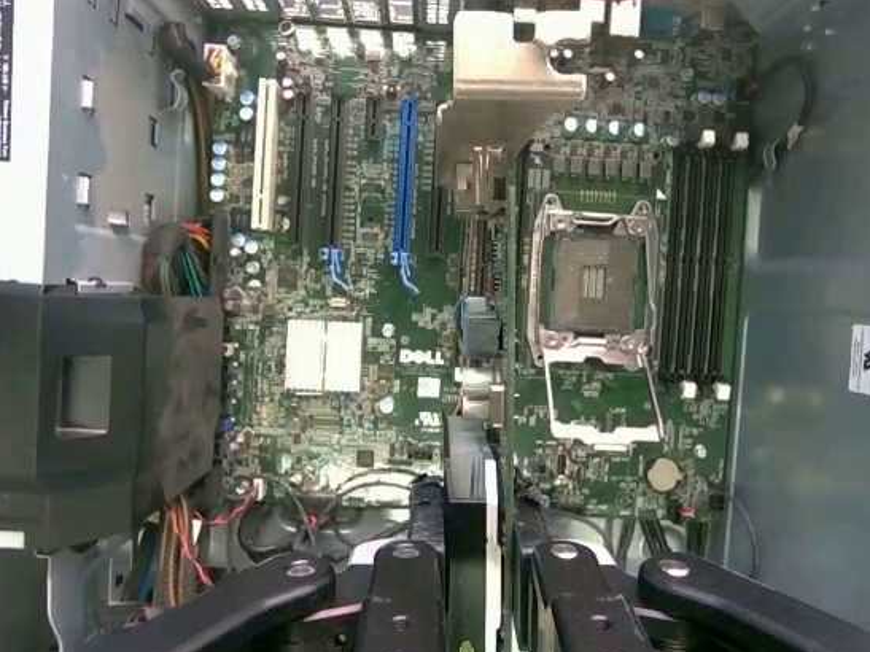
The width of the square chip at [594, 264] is 5.0 cm.
